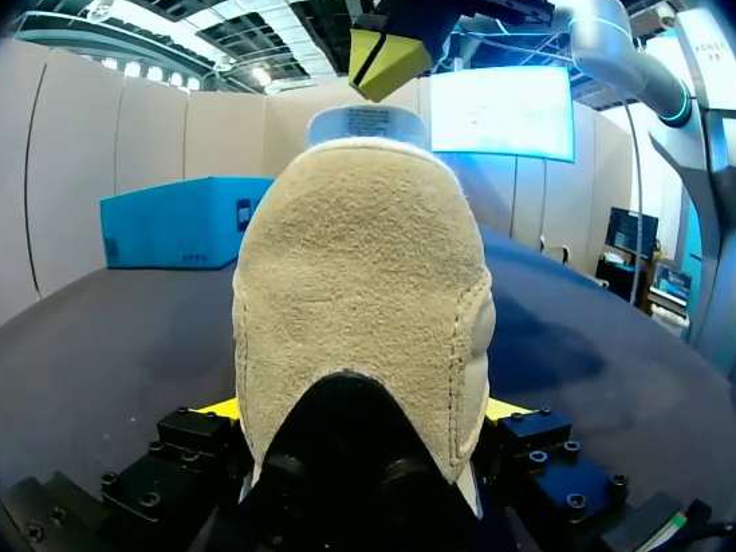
Question: Give me the depth of pixel [381, 276]. In meters, please.
Answer: 0.06 metres

Question: Give me the depth of pixel [165, 377]. In meters, please.
Answer: 0.15 metres

Question: Give me the depth of pixel [543, 99]. In meters, please.
Answer: 1.27 metres

Question: Give me the depth of pixel [579, 239]. In meters, please.
Answer: 1.94 metres

Question: Give me the depth of pixel [258, 95]. In meters, please.
Answer: 2.26 metres

Question: Give me the depth of pixel [181, 81]. In meters, please.
Answer: 3.44 metres

